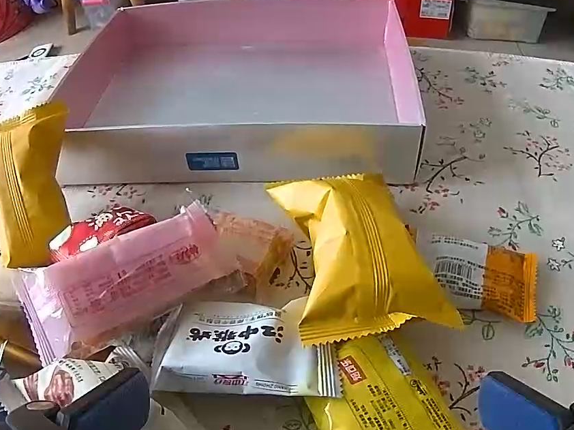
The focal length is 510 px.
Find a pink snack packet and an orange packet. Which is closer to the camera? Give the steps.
Pink snack packet: pixel (88, 299), depth ≈ 19.8 cm
Orange packet: pixel (16, 154), depth ≈ 24.4 cm
Comparison: 19.8 < 24.4
Closer: pink snack packet
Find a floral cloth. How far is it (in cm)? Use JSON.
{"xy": [547, 157], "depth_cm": 34.3}
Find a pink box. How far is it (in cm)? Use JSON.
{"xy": [262, 86], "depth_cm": 38.6}
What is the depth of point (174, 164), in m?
0.300
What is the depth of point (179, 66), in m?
0.407
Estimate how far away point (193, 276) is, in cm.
22.5
